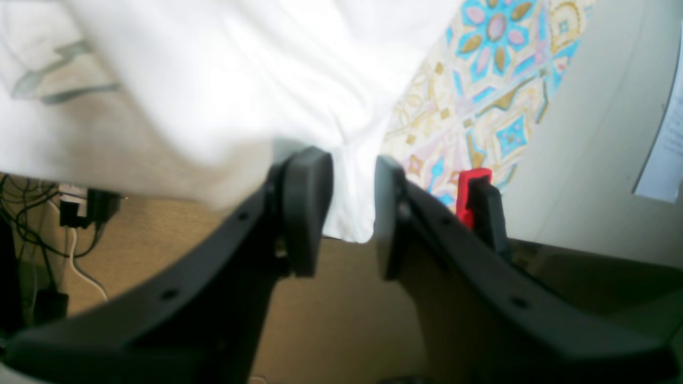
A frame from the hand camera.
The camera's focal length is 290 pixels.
| the red clamp at column 473, row 187 observed depth | 9.6in. |
| deeper object, the spot at pixel column 79, row 284 vs the spot at pixel column 404, row 165 | The spot at pixel column 79, row 284. |
| proximity winner the spot at pixel column 604, row 50 vs the spot at pixel column 351, row 316 | The spot at pixel column 604, row 50. |
| camera depth of the spot at pixel column 606, row 218 | 14.4in. |
| the spot at pixel column 14, row 182 depth | 28.2in. |
